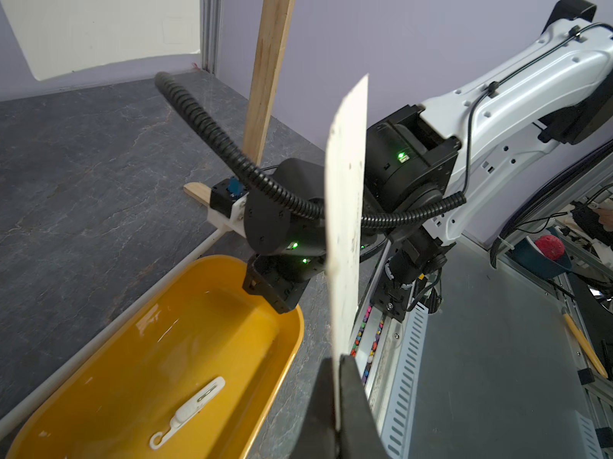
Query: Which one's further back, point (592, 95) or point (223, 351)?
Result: Point (223, 351)
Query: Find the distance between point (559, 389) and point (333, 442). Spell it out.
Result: Seventy centimetres
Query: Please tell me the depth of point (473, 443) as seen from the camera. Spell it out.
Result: Thirty-seven centimetres
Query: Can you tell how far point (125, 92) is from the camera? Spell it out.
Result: Sixty-one centimetres
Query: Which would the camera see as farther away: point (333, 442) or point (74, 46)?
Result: Point (74, 46)
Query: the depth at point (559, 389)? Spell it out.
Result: Forty-eight centimetres
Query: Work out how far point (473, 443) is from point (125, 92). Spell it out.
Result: Ninety-one centimetres
